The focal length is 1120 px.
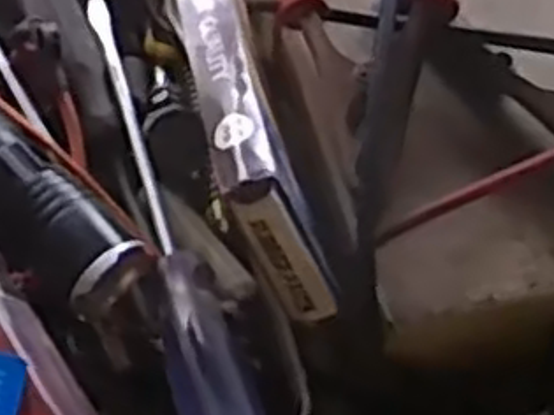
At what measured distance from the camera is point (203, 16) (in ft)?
1.366

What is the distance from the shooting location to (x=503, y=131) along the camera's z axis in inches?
17.32

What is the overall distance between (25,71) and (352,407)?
0.210m

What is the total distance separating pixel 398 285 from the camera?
1.319 ft

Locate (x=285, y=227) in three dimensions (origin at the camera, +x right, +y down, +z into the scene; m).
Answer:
(0.003, 0.007, 0.364)

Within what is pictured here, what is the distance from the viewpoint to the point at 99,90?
45.5 centimetres

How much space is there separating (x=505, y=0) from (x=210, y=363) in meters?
0.207

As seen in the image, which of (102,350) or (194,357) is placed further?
(102,350)

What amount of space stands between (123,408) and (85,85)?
13.5 cm

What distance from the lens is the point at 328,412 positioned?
1.703 ft

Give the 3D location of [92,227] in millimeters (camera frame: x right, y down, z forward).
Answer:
(-65, 7, 389)

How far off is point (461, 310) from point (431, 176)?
55 mm

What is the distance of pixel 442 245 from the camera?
16.16 inches

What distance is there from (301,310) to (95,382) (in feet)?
0.275

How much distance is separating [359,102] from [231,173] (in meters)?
0.076

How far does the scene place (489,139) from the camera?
17.30 inches

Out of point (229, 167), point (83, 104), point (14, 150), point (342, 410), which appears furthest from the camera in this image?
point (342, 410)

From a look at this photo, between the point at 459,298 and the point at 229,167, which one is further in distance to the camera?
the point at 459,298

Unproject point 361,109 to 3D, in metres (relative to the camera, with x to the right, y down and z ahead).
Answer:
(0.030, -0.035, 0.411)

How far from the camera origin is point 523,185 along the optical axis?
42.0 centimetres

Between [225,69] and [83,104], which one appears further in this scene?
[83,104]

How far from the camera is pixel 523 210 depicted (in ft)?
1.384

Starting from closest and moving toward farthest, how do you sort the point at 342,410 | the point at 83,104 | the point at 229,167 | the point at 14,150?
the point at 229,167 → the point at 14,150 → the point at 83,104 → the point at 342,410
